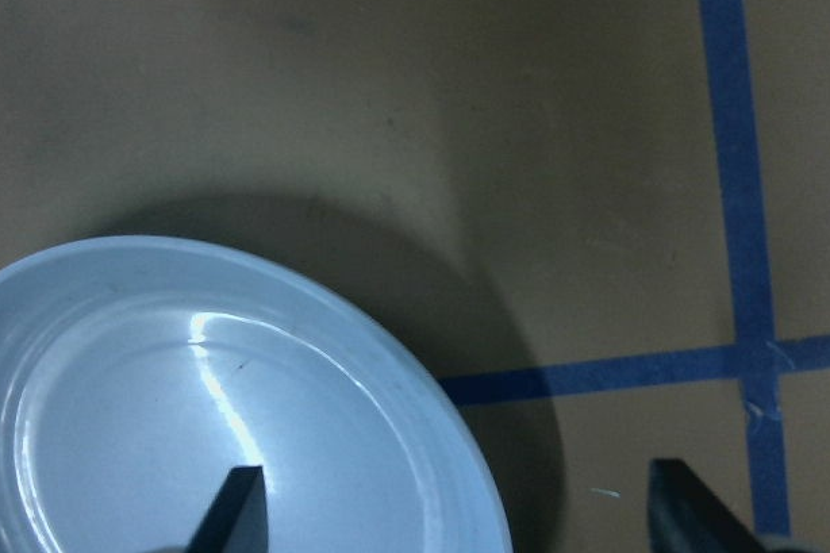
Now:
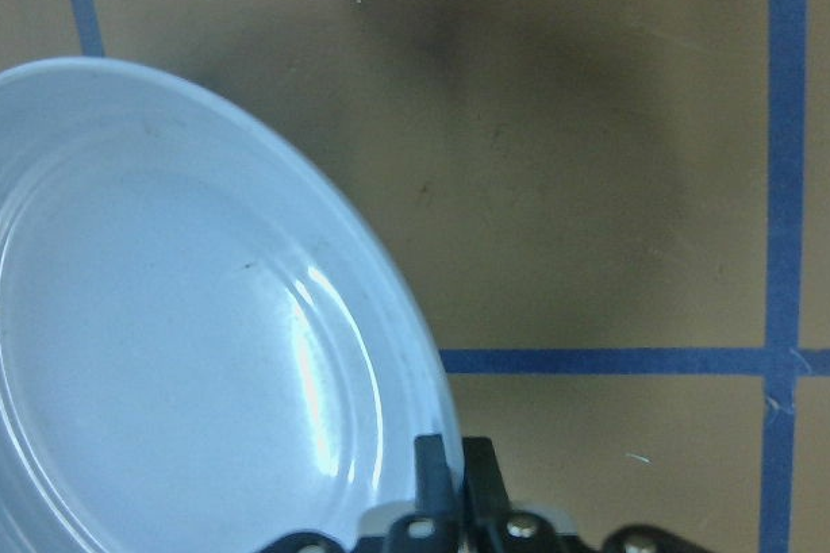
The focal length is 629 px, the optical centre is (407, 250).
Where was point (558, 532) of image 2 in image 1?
on the gripper
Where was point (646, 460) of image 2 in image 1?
[615, 494]
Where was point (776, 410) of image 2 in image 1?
[759, 417]
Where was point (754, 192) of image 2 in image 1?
[701, 157]
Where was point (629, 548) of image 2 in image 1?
on the gripper
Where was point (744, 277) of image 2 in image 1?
[701, 262]
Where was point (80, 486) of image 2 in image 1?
out of view
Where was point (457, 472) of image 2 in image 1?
on the gripper
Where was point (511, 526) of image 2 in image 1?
on the gripper
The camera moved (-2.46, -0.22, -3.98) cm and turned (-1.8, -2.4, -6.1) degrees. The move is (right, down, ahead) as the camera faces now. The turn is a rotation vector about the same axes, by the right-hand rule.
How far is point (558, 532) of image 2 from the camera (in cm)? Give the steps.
In image 1: it moves with the camera, so can't triangulate
Depth by eye ≈ 11.4 cm
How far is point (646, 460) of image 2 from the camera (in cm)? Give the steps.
In image 1: (615, 494)
Lens distortion: small
Without the rotation = (615, 494) rotated by (1.8, 2.4, 6.1) degrees = (616, 497)
Disparity in y = 497 − 460 = 37 px
Pixels from centre = 497 − 250 = 247 px
Depth = (focal length × move down − pixels from centre × move ahead) / disparity = (629 × (-0.22) − 247 × (-3.98)) / 37 = (-138.38 − (-983.06)) / 37 = 844.68 / 37 = 22.8 cm
